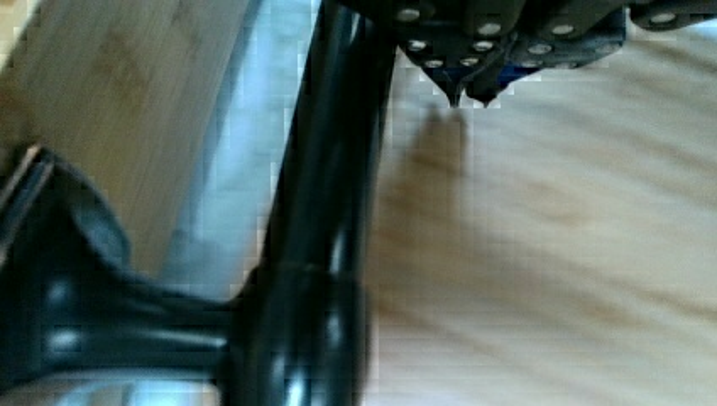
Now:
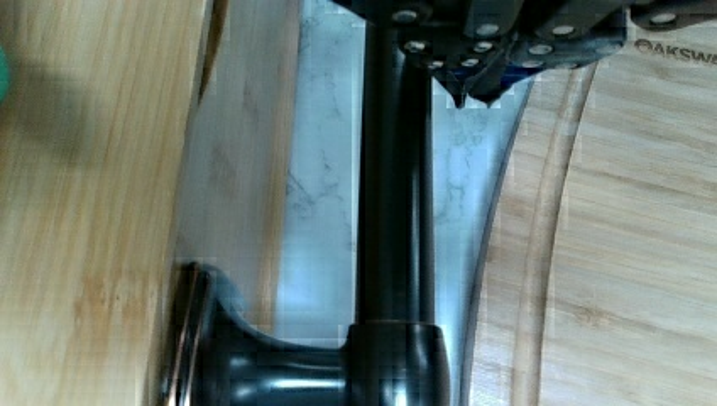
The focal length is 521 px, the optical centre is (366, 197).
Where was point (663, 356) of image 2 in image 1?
[439, 369]
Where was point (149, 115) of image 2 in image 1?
out of view
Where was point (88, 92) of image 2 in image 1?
out of view
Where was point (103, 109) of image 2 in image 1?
out of view
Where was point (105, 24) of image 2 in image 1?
out of view
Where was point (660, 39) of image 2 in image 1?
hidden
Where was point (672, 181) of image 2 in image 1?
[496, 176]
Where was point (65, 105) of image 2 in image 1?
out of view
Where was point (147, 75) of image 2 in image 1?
out of view
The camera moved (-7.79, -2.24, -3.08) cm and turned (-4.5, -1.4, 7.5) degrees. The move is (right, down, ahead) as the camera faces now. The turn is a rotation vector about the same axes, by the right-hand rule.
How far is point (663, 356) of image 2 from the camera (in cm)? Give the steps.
In image 1: (439, 369)
Lens distortion: small
Corrected for the turn = (439, 369) rotated by (4.5, 1.4, -7.5) degrees = (469, 314)
Disparity in x = 469 − 663 = -194 px
Pixels from centre = 469 − 366 = 103 px
Depth = (focal length × move right − pixels from centre × move ahead) / disparity = (521 × (-7.79) − 103 × (-3.08)) / (-194) = (-4058.59 − (-317.24)) / (-194) = -3741.35 / (-194) = 19.3 cm
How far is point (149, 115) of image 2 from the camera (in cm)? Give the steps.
In image 1: out of view, so can't triangulate
Depth by eye ≈ 10.9 cm
